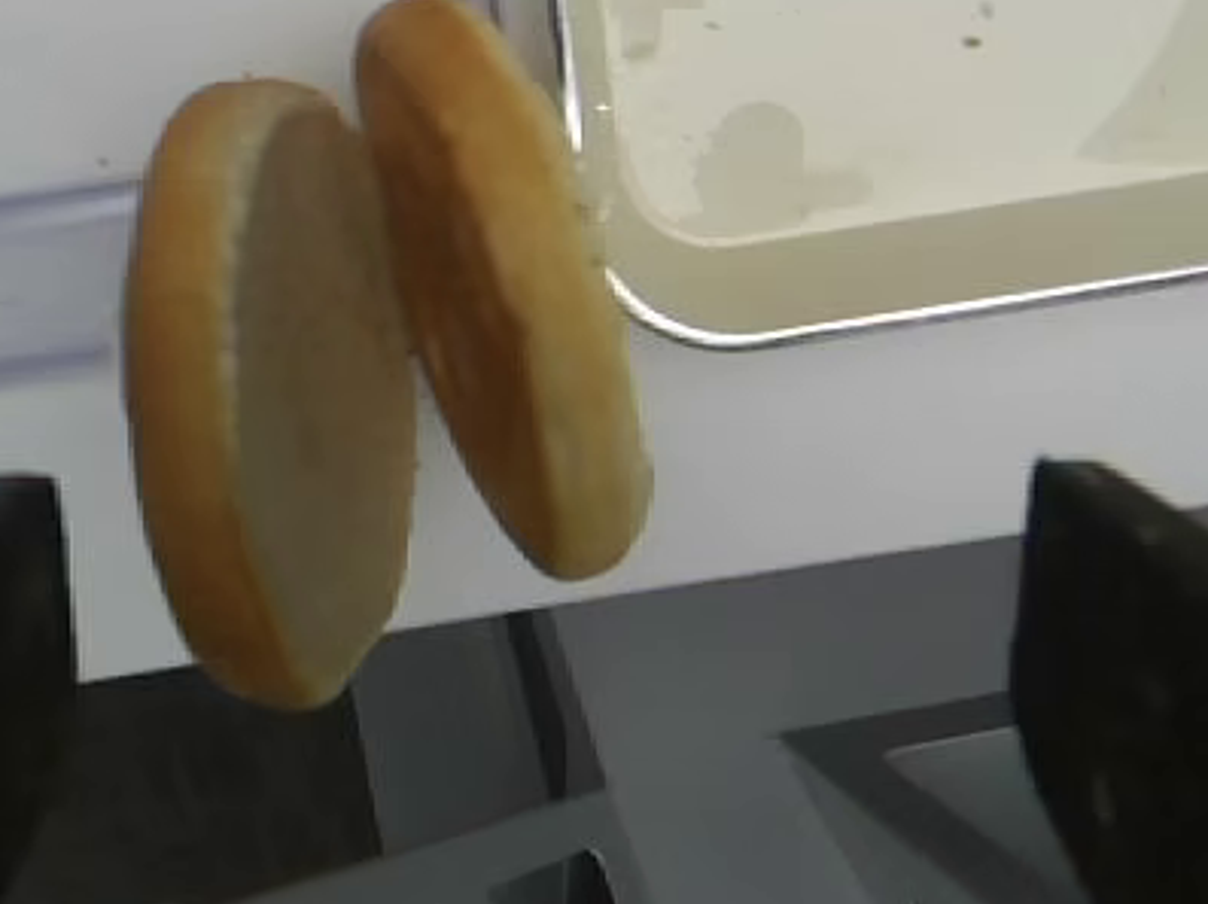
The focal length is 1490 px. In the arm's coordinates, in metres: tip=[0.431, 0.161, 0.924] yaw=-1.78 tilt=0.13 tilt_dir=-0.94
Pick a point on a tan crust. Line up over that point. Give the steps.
Tan crust: pixel (509, 302)
Going straight down, the gripper lands at: (491, 311)
Error right in the image: about 0.003 m
Error up in the image: about 0.001 m
Image right, in the arm's axes = (cos(yaw), sin(yaw)) = (cos(-1.78), sin(-1.78)) = (-0.208, -0.978)
Image up, in the arm's axes = (-sin(yaw), cos(yaw)) = (0.978, -0.208)
Move = error right * image right + error up * image up = 0.003 * (-0.208, -0.978) + 0.001 * (0.978, -0.208) = (0.000, -0.003) m
Target = tip + move = (0.431, 0.161) + (0.000, -0.003) = (0.431, 0.158) m
Length of the move = sqrt(0.000^2 + (-0.003)^2) = 0.003 m
Lined up before moving (within 0.02 m)? 0.003 < 0.02, so yes
